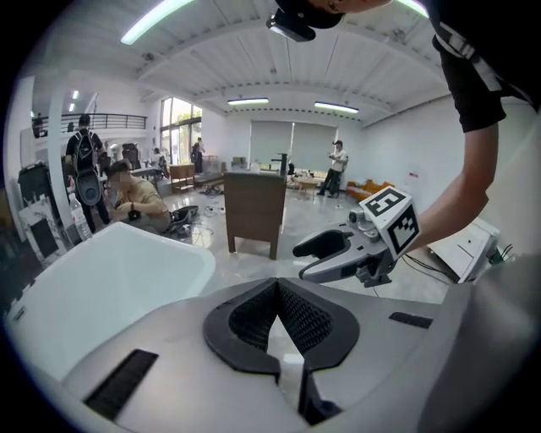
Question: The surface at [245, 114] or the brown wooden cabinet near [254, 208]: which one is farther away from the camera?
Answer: surface at [245, 114]

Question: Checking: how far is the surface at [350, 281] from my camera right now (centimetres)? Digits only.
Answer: 99

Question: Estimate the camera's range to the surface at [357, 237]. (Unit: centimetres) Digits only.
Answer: 18

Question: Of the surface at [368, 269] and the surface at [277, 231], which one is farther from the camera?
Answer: surface at [277, 231]

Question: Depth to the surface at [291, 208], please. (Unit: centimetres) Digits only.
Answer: 278

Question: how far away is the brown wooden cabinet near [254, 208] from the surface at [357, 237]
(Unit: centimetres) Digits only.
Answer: 90

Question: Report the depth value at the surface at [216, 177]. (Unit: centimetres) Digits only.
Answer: 433

